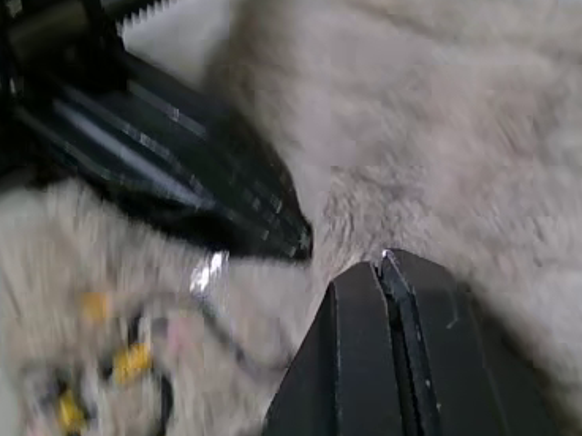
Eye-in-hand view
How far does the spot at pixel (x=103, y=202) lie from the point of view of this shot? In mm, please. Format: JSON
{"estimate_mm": 135}

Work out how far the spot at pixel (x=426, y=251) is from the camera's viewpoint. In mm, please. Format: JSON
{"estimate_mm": 96}

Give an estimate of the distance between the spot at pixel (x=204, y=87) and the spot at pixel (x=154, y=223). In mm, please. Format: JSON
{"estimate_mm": 46}

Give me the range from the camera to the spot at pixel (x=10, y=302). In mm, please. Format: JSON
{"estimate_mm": 126}

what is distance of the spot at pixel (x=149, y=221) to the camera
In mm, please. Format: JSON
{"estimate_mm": 121}

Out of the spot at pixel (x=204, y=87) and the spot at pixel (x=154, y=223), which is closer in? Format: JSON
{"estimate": "spot at pixel (x=154, y=223)"}

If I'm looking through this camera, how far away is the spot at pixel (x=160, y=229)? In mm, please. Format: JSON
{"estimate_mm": 122}

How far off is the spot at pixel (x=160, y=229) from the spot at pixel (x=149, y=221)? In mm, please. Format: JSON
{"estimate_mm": 3}

